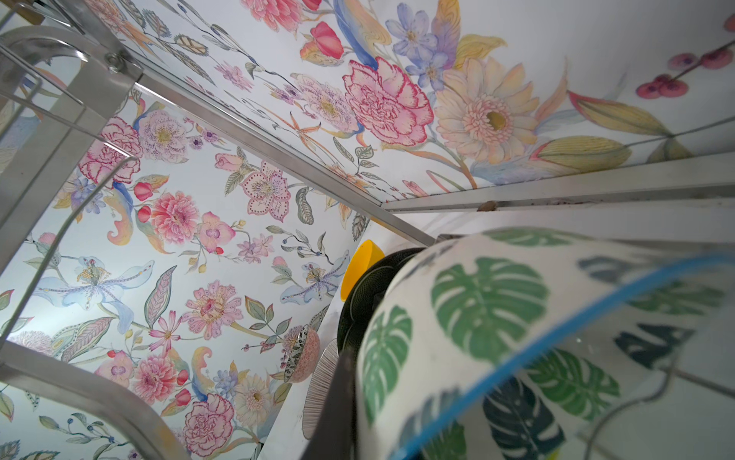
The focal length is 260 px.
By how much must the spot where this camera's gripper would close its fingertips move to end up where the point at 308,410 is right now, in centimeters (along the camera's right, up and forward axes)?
(-7.0, -20.9, 27.6)

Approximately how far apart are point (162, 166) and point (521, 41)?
2.685 feet

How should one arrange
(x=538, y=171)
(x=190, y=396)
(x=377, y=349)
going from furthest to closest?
1. (x=190, y=396)
2. (x=538, y=171)
3. (x=377, y=349)

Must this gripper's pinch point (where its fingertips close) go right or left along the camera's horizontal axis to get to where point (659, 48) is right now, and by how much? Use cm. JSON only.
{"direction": "right", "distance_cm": 16.8}

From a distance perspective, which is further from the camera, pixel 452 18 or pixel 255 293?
pixel 255 293

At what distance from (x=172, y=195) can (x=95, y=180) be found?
177 mm

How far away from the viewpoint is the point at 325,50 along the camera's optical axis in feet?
0.96

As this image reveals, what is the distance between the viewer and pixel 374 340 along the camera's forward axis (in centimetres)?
7.1

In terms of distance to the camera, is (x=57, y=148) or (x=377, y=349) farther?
(x=57, y=148)

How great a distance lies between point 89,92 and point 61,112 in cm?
2.0

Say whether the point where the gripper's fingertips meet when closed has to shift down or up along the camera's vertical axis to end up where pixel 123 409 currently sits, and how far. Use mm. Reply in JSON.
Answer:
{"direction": "down", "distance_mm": 71}

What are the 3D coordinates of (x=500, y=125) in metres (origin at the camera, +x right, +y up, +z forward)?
(0.140, 0.085, 0.252)

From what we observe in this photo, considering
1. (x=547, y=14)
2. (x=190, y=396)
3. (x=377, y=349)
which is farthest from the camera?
(x=190, y=396)

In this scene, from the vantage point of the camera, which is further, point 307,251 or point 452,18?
point 307,251

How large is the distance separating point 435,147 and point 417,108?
0.225ft

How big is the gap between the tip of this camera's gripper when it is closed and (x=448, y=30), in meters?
0.22

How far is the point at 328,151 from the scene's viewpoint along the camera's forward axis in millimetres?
616

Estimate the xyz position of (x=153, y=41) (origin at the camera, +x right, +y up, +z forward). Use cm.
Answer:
(-42.6, 34.4, 53.5)

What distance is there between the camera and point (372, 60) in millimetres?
270

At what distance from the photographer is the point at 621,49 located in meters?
0.15

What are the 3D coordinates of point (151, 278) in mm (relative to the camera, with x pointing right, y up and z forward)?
(-553, -153, 688)

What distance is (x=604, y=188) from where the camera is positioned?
0.21 metres

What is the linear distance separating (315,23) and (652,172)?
0.31 metres

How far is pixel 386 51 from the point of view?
24.9 centimetres

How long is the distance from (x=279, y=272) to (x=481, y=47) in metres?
0.71

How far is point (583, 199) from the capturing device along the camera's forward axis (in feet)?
0.75

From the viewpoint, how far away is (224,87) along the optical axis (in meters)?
0.57
